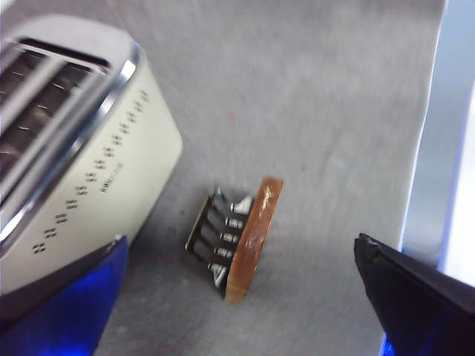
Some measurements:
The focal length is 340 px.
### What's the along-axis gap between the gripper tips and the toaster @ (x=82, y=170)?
0.159 m

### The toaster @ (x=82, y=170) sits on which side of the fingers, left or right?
Left

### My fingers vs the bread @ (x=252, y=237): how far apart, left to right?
0.007 m to the right

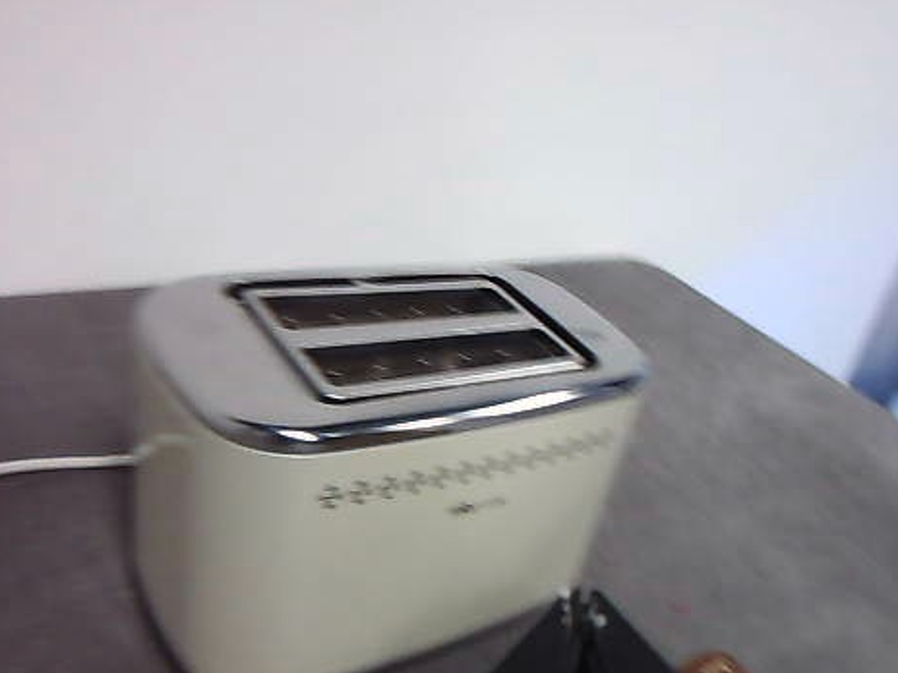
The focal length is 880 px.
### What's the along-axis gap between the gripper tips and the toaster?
0.257 m

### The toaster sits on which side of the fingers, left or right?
Left

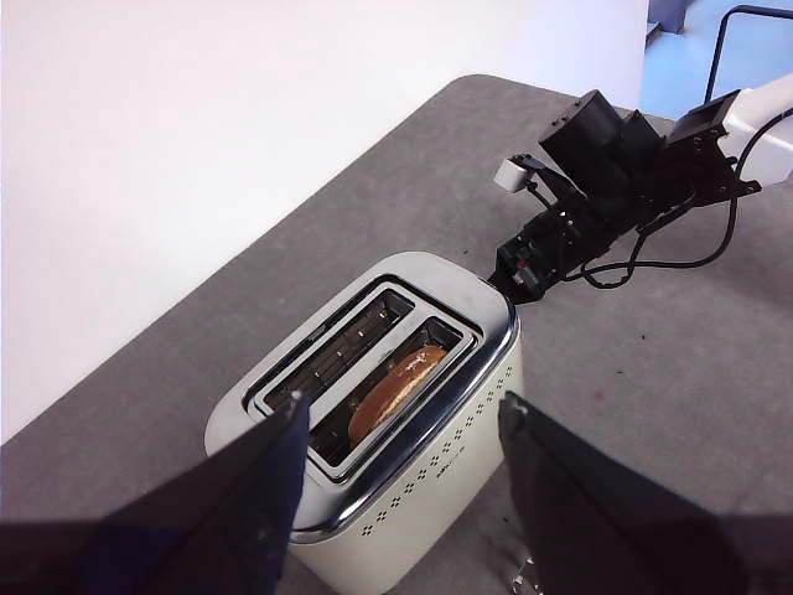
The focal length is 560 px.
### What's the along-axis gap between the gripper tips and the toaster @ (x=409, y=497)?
0.228 m

